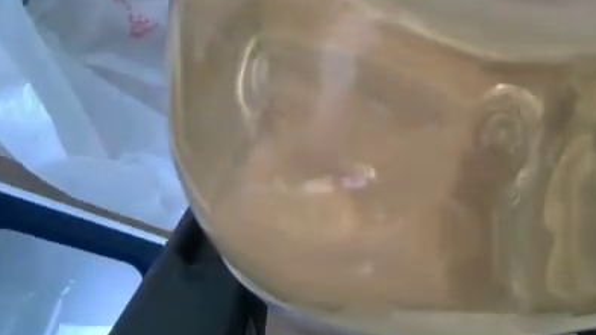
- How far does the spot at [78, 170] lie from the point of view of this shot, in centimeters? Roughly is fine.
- 21 cm
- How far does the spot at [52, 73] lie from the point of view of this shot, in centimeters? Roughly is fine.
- 20 cm
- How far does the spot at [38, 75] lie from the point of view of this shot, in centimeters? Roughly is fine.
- 20 cm
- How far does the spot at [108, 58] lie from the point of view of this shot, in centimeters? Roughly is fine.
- 28 cm
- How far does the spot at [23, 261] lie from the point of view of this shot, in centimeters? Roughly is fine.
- 21 cm
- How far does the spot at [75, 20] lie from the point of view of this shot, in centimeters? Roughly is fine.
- 27 cm
